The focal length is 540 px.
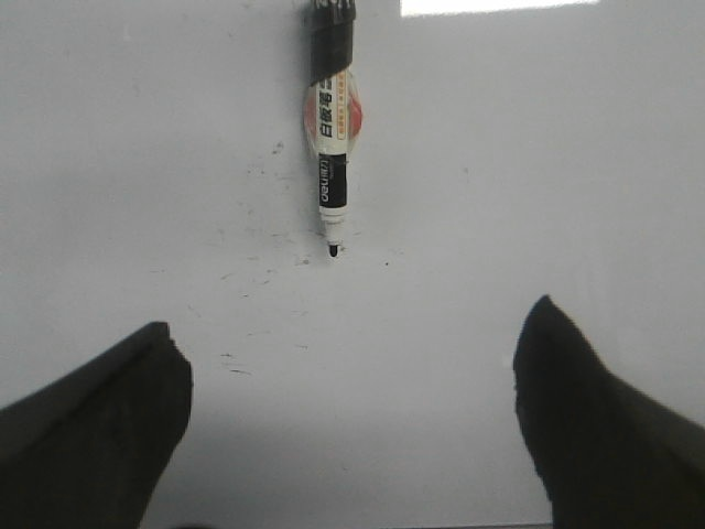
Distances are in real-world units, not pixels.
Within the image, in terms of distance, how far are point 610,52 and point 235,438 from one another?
12.54 inches

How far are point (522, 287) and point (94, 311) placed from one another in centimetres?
25.5

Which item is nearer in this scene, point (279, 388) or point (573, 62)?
point (573, 62)

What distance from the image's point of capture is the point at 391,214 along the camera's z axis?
303 millimetres

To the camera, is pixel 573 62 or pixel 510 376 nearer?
pixel 573 62

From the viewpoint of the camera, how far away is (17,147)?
0.289m

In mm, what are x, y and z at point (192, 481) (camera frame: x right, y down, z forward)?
(-111, 166, 375)

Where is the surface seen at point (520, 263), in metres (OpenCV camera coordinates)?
(0.097, 0.014, 0.314)

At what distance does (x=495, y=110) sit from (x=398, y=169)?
0.058m

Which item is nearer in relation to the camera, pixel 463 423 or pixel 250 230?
pixel 250 230

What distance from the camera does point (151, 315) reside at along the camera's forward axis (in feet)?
1.073

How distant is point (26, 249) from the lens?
0.311 metres

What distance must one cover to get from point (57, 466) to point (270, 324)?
25.8 centimetres

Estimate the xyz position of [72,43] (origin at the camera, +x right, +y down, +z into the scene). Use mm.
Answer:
(-139, -97, 269)

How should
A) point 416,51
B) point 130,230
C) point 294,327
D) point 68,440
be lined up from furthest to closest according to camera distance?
point 294,327
point 130,230
point 416,51
point 68,440

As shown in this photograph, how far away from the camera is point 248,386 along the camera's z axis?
34.6 centimetres

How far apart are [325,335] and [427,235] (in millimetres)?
89

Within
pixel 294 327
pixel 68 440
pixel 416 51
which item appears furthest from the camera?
pixel 294 327

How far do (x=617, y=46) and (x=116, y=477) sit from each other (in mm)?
282

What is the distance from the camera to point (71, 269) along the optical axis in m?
0.315

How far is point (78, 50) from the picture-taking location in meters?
0.271

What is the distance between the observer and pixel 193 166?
11.52 inches

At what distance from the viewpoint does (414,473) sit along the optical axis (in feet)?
1.222
